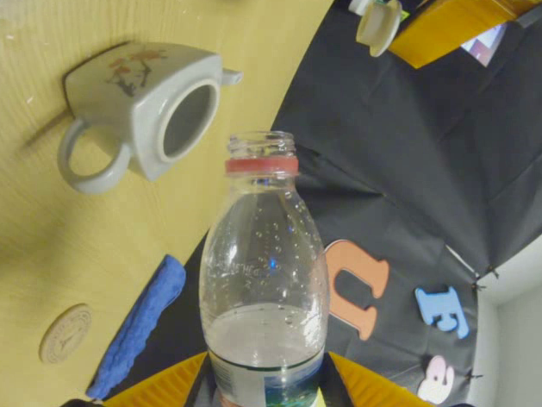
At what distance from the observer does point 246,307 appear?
0.091 metres

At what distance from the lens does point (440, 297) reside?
3.389 ft

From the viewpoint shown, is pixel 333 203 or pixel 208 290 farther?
pixel 333 203

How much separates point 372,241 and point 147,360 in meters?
0.904

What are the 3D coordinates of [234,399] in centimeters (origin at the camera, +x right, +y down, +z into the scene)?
(-1.7, 10.0, 9.3)

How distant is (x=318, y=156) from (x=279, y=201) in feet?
3.448

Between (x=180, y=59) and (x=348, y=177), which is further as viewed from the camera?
(x=348, y=177)

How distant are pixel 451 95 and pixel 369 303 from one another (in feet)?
3.460

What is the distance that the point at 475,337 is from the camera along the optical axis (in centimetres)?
100.2

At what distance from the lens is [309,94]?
0.897 m

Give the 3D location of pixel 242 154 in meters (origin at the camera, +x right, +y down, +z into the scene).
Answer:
(-0.011, -0.022, 0.106)

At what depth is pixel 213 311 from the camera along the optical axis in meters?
0.096

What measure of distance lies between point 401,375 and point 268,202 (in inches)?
40.58

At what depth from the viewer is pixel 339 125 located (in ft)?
3.165

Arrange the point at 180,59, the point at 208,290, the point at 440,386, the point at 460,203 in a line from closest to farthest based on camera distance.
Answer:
the point at 180,59
the point at 208,290
the point at 440,386
the point at 460,203

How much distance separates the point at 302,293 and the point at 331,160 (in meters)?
1.072

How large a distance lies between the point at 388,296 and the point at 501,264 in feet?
3.539

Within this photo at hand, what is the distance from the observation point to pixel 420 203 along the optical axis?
1.131 meters

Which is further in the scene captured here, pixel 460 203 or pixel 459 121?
pixel 460 203

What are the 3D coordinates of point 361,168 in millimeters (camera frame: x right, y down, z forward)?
(374, -172, 1095)

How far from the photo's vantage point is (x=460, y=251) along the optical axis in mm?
1262

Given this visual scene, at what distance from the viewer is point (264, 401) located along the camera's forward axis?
0.290 feet

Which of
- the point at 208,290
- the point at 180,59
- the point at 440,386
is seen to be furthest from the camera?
the point at 440,386
